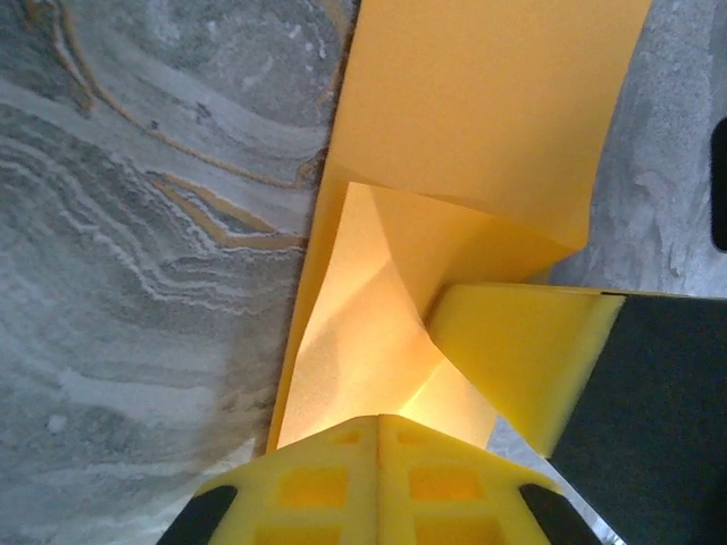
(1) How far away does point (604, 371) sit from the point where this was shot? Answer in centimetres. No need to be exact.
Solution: 8
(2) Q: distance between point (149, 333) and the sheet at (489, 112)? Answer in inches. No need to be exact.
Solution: 3
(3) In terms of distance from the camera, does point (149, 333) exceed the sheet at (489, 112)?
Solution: no
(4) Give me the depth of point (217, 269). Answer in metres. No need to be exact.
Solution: 0.07
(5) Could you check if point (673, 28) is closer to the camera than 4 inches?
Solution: no
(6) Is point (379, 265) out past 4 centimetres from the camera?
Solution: yes
